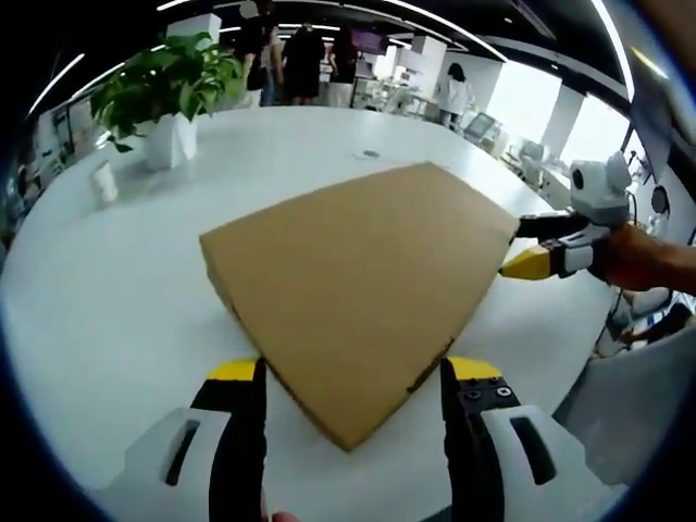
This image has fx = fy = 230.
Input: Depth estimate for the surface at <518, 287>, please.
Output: It's 29 centimeters away.
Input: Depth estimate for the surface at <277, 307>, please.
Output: It's 11 centimeters away.
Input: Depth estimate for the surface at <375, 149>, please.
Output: It's 53 centimeters away.
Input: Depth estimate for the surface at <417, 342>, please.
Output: It's 11 centimeters away.
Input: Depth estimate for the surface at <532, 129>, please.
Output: It's 325 centimeters away.
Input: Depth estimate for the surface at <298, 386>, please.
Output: It's 9 centimeters away.
